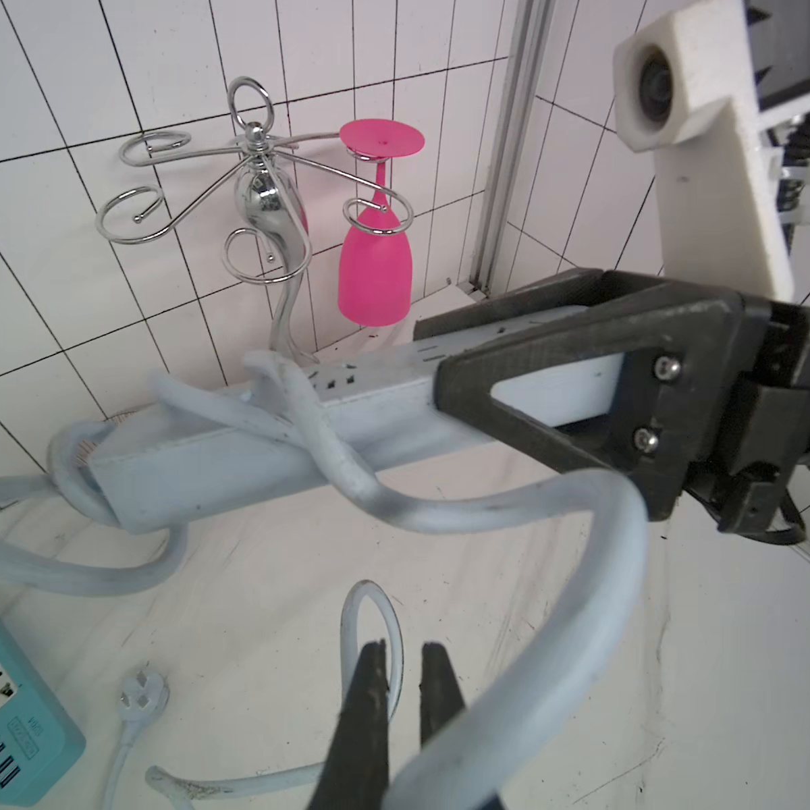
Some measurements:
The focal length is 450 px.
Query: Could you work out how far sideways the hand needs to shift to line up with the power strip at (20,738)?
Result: Should be 27.7cm to the left.
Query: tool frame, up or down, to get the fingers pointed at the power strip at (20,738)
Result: Shift down.
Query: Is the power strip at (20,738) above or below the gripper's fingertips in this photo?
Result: In the photo, the power strip at (20,738) is below the gripper's fingertips.
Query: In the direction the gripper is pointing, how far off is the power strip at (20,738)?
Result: Around 13.3cm forward.
